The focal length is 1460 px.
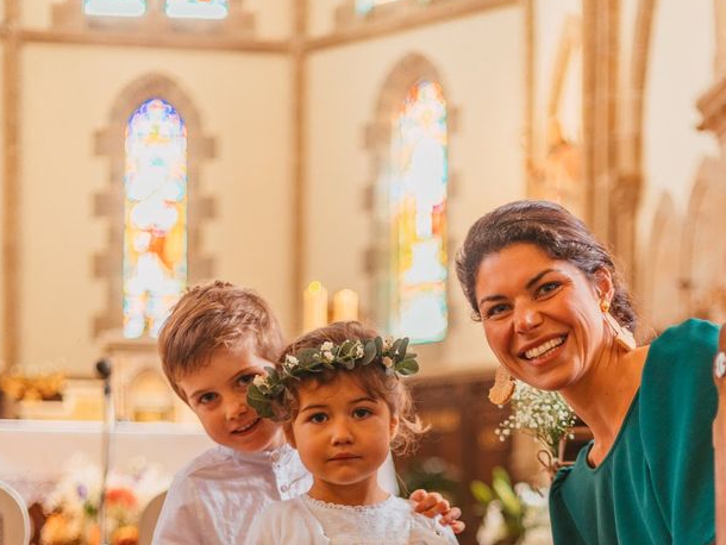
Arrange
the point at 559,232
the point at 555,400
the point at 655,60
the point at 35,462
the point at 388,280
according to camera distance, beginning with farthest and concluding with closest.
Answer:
the point at 388,280, the point at 655,60, the point at 35,462, the point at 555,400, the point at 559,232

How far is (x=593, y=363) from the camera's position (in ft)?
7.74

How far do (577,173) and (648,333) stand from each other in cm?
763

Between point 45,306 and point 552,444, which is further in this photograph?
point 45,306

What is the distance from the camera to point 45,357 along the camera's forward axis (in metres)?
13.9

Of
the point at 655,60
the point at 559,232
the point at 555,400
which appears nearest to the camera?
the point at 559,232

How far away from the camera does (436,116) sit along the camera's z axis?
44.9 ft

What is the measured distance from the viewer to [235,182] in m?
14.7

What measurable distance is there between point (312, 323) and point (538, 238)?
372 centimetres

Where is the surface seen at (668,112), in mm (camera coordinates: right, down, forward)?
(1809, -949, 8620)

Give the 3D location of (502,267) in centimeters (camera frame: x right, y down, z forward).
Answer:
(23, -1, 235)

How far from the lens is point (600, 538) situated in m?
2.41

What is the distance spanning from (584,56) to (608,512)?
8131mm

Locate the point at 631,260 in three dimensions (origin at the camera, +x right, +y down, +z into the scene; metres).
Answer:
(1.73, -0.08, 9.39)

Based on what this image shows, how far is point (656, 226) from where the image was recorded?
28.9 ft

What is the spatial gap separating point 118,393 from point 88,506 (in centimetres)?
554

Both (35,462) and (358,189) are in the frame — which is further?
(358,189)

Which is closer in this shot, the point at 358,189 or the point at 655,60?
the point at 655,60

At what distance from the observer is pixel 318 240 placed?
14.4 m

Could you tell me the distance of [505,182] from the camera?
41.3 feet

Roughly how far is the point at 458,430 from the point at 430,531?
923cm

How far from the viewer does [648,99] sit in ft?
30.3

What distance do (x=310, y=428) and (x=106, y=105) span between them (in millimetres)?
12540
